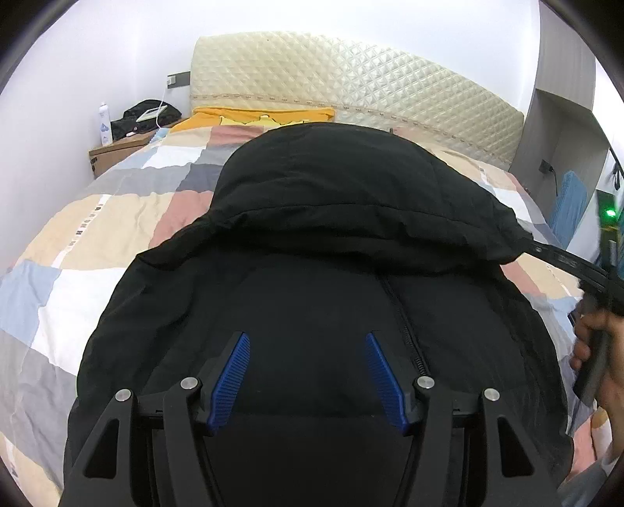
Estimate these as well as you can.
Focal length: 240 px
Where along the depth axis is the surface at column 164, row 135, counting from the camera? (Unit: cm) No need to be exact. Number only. 72
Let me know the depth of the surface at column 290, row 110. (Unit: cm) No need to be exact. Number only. 82
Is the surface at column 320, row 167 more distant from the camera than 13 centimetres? Yep.
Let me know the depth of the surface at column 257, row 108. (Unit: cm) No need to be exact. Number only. 87
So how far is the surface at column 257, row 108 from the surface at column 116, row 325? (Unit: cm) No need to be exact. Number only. 106
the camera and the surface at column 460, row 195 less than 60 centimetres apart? Yep.
